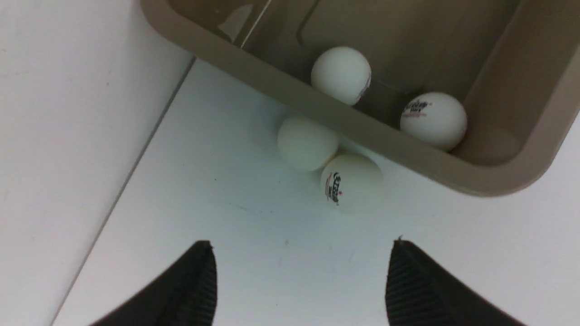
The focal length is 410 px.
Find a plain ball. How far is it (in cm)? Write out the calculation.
Pixel: (306, 143)
Edges: (278, 131), (331, 158)
Size in the image = √((331 − 278)² + (158 − 131)²) = 59 px
Physical size ≈ 3.8 cm
Depth = focal length × physical size ÷ size in the image = 410 × 3.8 ÷ 59 = 26.4 cm
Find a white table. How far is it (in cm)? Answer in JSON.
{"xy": [226, 213], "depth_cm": 28.2}
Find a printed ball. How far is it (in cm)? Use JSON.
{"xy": [352, 180], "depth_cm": 24.5}
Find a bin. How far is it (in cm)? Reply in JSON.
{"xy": [253, 75], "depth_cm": 20.7}
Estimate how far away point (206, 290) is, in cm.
10.7
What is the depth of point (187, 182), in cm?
28.7
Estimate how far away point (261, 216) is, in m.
0.281
